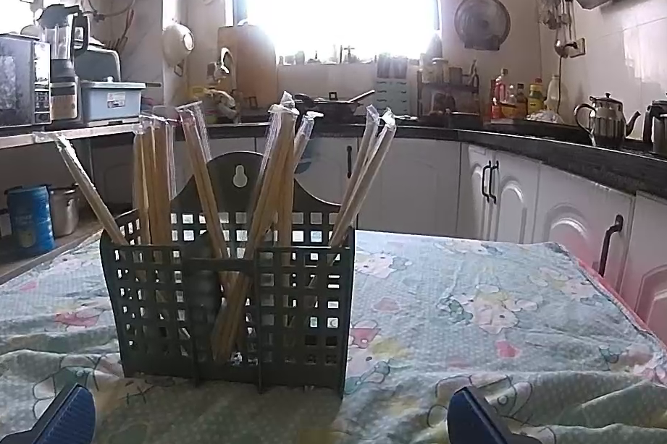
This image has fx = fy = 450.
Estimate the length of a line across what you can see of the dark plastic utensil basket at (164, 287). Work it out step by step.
Actual span ~ 17.7 cm
Opposite edges: (218, 379), (233, 153)
Span in pixels = sqrt((233 - 218)**2 + (379 - 153)**2) = 226 px
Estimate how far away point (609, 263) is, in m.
0.515
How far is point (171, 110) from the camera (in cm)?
210.8
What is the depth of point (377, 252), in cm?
62.8
